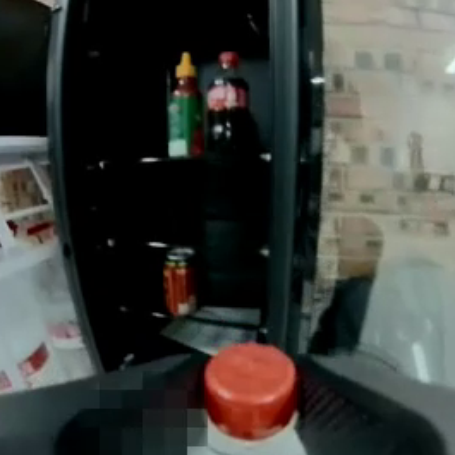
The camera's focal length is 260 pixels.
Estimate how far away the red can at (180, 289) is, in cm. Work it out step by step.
Actual span ≈ 12.0 cm
Edges: (180, 248), (180, 315)
Span in the image = 315 - 248 = 67 px
Distance from the camera = focal length · actual span / span in the image = 260 · 12.0 / 67 = 46.6 cm
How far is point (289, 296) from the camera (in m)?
0.236
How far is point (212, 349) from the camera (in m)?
0.560
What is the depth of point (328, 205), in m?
0.654
